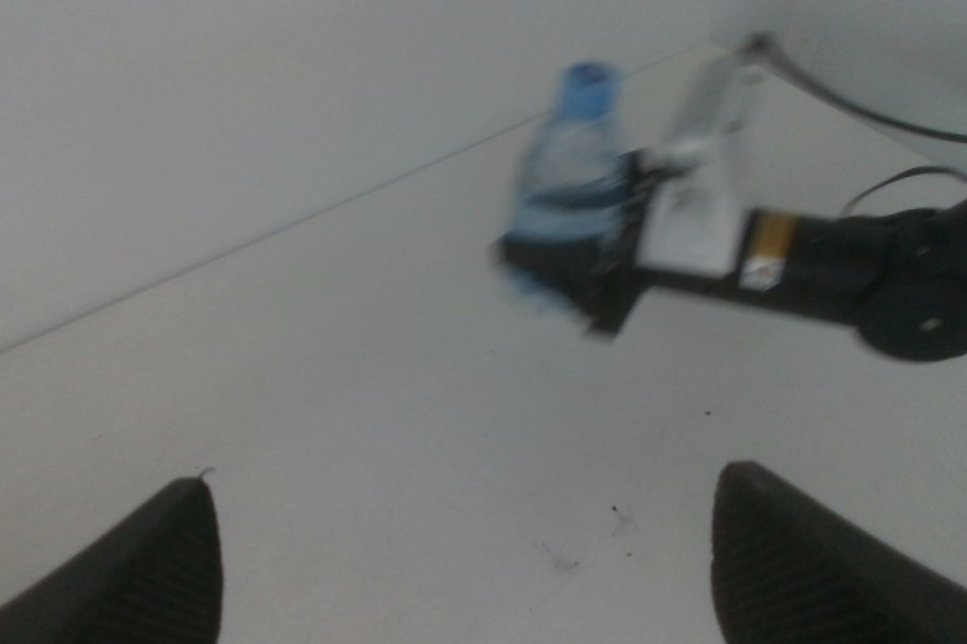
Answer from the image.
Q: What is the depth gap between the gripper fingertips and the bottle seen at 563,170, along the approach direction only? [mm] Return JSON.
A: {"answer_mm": 322}
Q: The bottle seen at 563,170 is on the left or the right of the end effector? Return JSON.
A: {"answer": "right"}
